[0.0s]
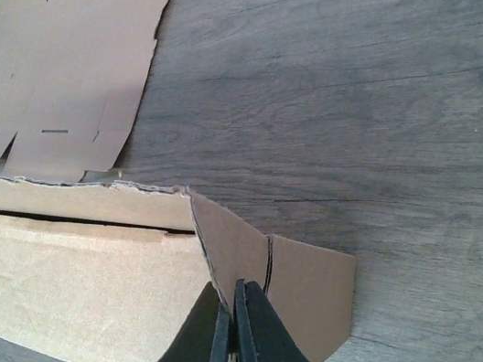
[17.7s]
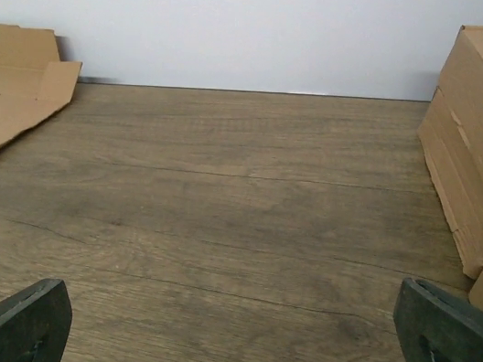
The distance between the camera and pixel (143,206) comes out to 30.1 cm.
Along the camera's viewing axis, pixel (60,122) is 41.4 cm out.
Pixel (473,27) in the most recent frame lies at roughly 31.2 cm from the camera.
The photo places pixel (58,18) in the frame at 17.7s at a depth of 47.7 cm.
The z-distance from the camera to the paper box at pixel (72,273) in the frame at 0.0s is 14.5 cm.
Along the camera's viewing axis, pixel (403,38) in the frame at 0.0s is 32.3 cm out.
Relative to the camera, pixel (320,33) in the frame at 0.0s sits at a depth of 36.1 cm.
